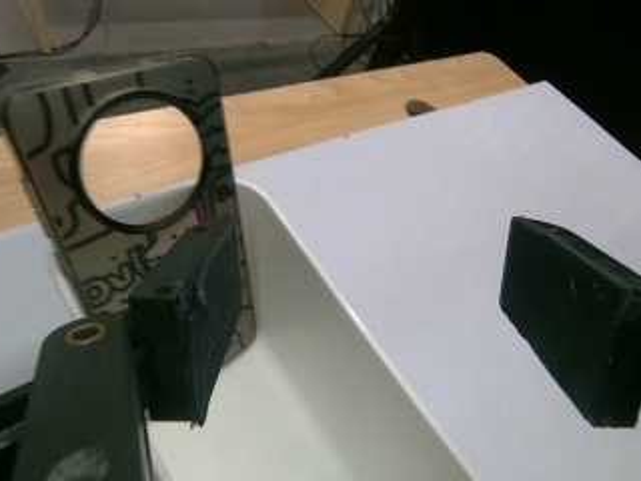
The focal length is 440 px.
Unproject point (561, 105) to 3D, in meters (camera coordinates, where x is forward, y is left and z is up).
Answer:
(0.596, -0.336, 0.188)

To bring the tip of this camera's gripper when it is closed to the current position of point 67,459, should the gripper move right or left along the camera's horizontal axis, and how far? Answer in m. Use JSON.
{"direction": "left", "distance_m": 0.039}

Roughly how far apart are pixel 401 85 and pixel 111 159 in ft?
1.180

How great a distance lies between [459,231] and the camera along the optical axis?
0.389m

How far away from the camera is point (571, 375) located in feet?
0.268

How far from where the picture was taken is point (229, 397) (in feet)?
0.816

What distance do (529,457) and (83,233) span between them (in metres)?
0.294

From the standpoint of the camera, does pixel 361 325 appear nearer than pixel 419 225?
Yes

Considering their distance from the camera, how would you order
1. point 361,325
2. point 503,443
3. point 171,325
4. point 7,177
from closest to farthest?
point 171,325, point 361,325, point 503,443, point 7,177

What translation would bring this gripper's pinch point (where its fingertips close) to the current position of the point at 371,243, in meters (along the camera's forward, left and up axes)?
(0.240, -0.029, 0.000)

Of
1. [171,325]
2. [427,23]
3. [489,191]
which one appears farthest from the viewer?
[427,23]

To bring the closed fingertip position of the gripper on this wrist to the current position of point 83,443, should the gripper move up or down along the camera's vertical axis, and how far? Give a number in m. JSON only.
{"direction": "down", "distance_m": 0.021}

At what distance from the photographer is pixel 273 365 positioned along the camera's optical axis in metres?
0.263

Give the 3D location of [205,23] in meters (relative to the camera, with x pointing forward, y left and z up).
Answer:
(1.696, 0.448, 0.848)

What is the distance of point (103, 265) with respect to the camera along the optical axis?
0.561ft

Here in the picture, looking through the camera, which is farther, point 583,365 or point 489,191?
point 489,191

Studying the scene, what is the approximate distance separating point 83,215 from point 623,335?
164 mm

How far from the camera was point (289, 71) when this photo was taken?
5.476 ft

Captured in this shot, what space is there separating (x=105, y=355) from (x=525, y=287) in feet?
0.279

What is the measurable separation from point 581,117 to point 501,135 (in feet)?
0.588

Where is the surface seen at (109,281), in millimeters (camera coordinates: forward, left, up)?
(175, 85, -16)

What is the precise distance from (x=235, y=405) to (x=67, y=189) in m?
0.152

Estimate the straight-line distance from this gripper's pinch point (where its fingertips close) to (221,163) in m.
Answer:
0.107

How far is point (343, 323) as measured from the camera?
0.647 ft

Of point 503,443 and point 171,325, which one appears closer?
point 171,325

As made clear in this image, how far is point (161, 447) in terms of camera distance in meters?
0.224

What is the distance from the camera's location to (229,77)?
1539mm
